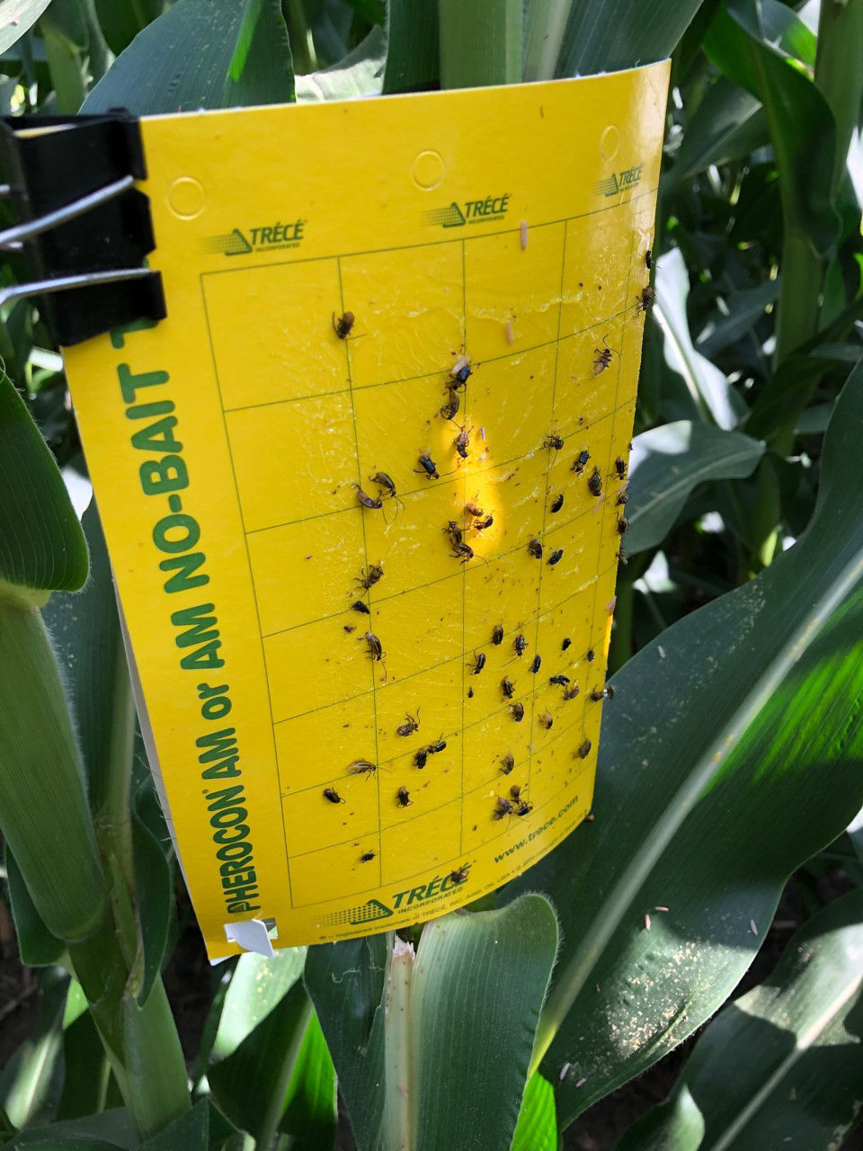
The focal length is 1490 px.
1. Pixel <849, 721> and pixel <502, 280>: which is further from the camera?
pixel <849, 721>
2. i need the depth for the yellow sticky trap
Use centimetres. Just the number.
49.1
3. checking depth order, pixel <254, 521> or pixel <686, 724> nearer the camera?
pixel <254, 521>
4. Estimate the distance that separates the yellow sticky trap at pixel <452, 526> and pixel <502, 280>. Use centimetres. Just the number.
8.2
